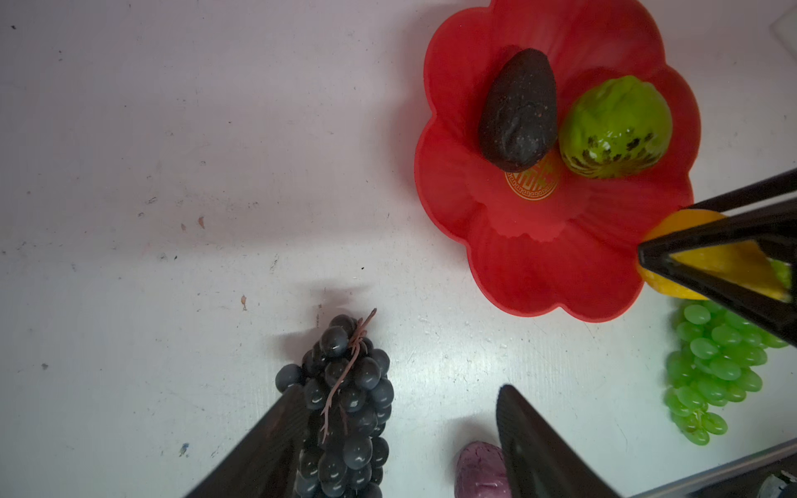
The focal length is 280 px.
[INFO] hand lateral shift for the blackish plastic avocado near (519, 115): Right 88 mm.
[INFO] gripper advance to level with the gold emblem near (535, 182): 195 mm.
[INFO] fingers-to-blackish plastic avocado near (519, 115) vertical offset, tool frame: Up 76 mm.
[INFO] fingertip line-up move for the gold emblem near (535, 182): Right 130 mm, up 19 mm.
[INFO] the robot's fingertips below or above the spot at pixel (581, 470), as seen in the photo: Above.
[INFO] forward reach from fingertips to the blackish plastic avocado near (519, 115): 156 mm.
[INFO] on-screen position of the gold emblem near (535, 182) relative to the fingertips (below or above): Above.
